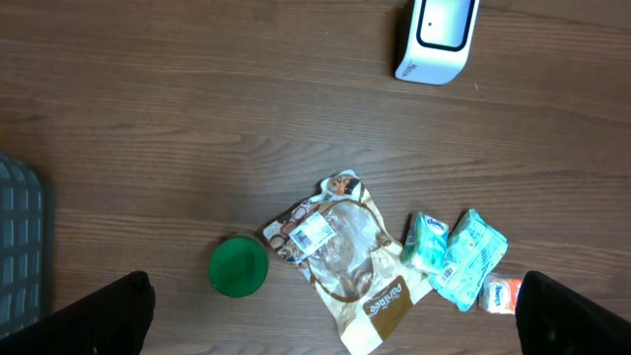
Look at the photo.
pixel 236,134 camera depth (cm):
44.9
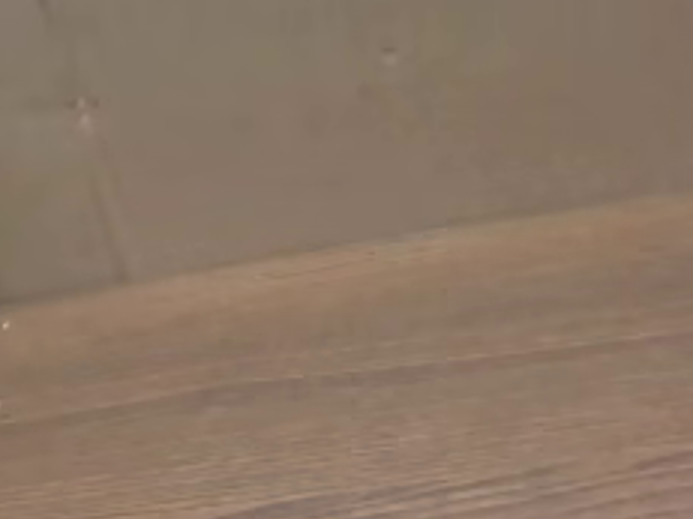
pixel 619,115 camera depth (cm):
61.3
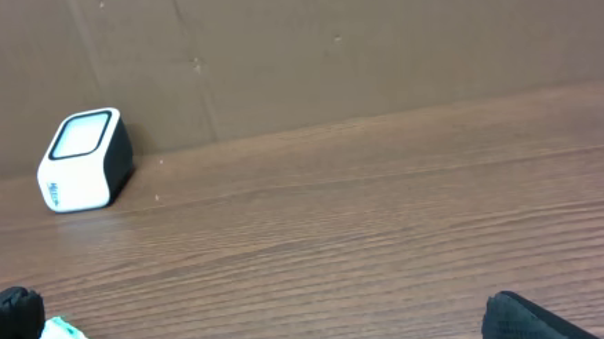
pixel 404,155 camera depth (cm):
51.8
